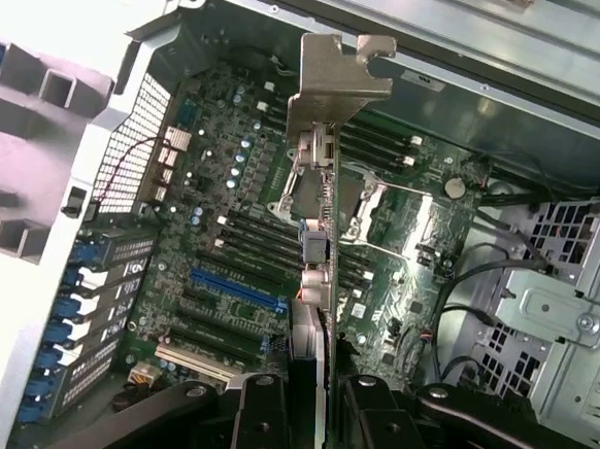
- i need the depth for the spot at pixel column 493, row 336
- Roughly 16.1 in
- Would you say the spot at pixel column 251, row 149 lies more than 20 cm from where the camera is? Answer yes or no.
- Yes
